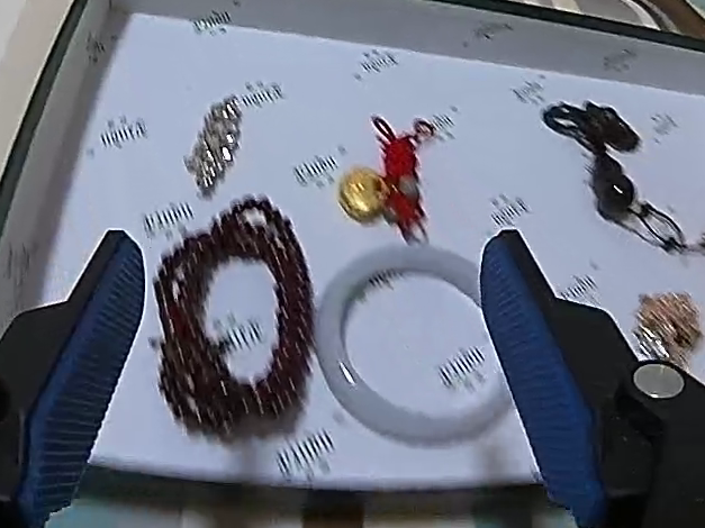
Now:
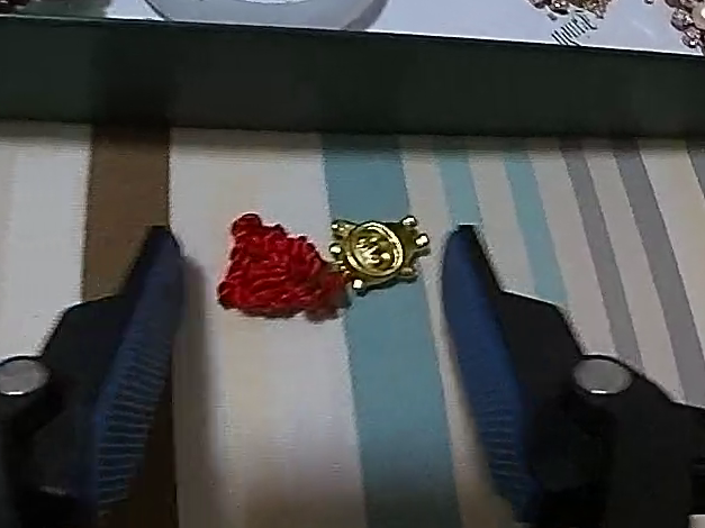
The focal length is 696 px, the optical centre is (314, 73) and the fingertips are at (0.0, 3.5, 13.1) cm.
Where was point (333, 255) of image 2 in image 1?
out of view
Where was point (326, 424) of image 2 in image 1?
out of view
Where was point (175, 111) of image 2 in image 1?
[369, 507]
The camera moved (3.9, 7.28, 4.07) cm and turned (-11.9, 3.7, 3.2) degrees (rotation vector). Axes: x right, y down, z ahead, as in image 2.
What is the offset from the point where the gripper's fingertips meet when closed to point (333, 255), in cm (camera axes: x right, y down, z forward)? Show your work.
Same point in image 1: out of view, so can't triangulate
Estimated depth ≈ 13.6 cm
Right of the camera = (x − centre x) × depth ÷ focal length = (333 − 314) × 13.6 ÷ 696 = 0.4 cm
Down from the camera = (y − centre y) × depth ÷ focal length = (255 − 73) × 13.6 ÷ 696 = 3.6 cm
Offset = (right, down, depth) − fingertips = (0.4, 3.6, 13.6) − (0.0, 3.5, 13.1) = (0.4, 0.1, 0.5) cm
If I closed now, would that point be between the fingertips? yes
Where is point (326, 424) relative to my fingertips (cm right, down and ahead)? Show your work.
Same point in image 1: out of view, so can't triangulate
Estimated depth ≈ 11.5 cm
Right of the camera ≈ 0.2 cm
Down from the camera ≈ 6.4 cm
Offset = (right, down, depth) − fingertips = (0.2, 6.4, 11.5) − (0.0, 3.5, 13.1) = (0.2, 2.9, -1.6) cm
If I closed now, would that point be between the fingertips? no
